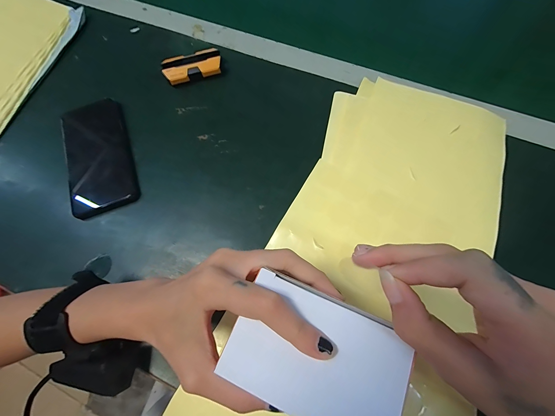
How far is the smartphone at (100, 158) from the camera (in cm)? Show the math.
Edge pixels: (86, 105), (108, 211)
True span across the view ≈ 13.6 cm
Span in pixels = √((108 − 86)² + (211 − 105)²) = 108 px
Focal length ≈ 250 px
Depth = focal length × true span / span in pixels = 250 × 13.6 / 108 = 31.5 cm
